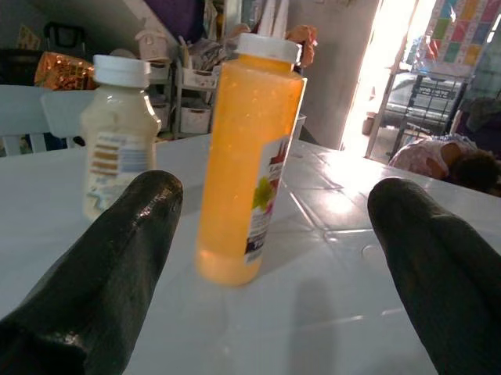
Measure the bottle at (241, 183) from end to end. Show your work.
Physical size: about 16.6 cm
Endpoints: (221, 284), (271, 36)
Size in pixels = sqrt((271 - 221)^2 + (284 - 36)^2) = 253 px
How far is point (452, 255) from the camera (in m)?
0.066
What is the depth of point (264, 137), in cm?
18.7
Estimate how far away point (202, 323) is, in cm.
19.7
